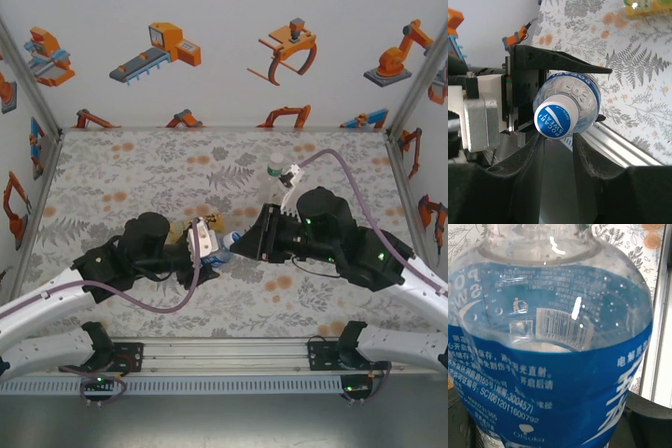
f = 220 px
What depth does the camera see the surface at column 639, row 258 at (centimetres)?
39.1 centimetres
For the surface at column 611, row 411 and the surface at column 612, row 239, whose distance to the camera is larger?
The surface at column 612, row 239
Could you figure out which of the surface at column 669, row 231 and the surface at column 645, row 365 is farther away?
The surface at column 669, row 231
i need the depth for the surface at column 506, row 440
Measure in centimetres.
6.7 centimetres
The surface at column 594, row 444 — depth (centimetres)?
7.3 centimetres
